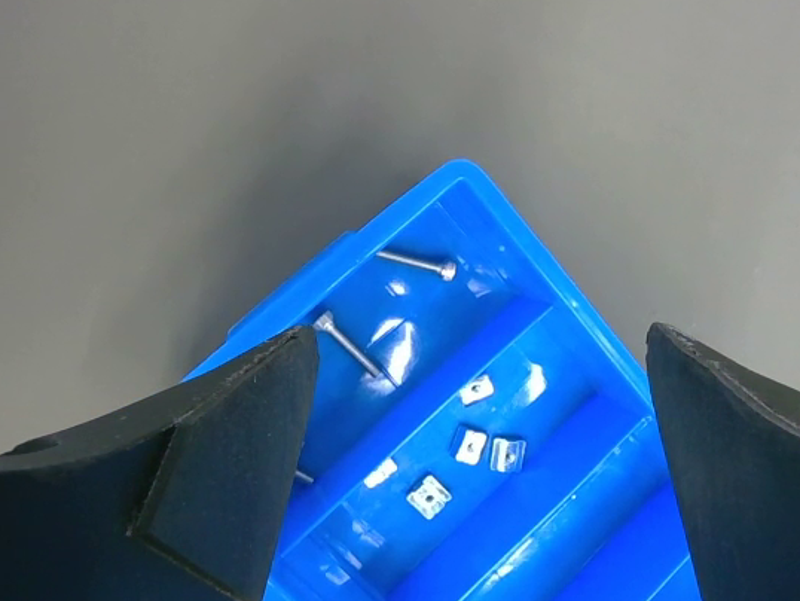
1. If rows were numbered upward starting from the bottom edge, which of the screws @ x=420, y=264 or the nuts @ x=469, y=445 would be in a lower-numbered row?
The nuts.
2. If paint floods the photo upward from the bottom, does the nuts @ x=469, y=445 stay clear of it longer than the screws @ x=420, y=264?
No.
